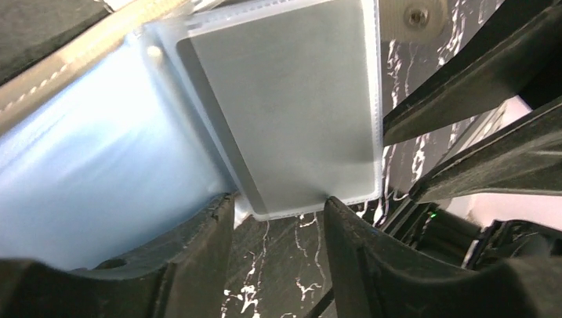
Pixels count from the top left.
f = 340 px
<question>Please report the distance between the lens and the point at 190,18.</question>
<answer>around 0.098m</answer>
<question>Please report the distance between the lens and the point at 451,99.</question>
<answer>around 0.122m</answer>
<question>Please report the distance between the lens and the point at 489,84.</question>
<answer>around 0.126m</answer>
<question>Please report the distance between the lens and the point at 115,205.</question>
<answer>around 0.115m</answer>
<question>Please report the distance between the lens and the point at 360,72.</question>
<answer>around 0.106m</answer>
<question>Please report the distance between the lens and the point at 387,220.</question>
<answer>around 0.332m</answer>
